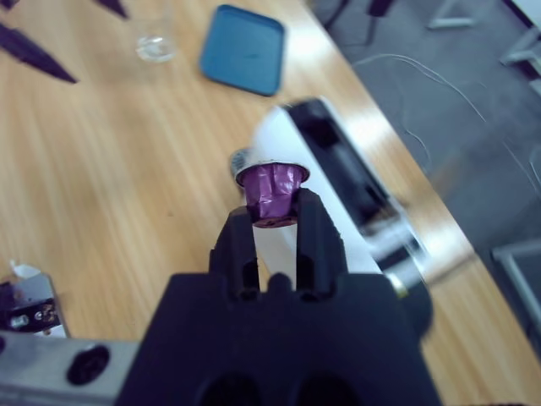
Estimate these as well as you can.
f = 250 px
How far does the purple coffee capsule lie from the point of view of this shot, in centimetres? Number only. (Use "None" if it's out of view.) 11.8
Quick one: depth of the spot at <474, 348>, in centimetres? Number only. 45.3
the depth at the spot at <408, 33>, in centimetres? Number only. 214.4
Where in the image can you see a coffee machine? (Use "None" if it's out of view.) <338, 169>
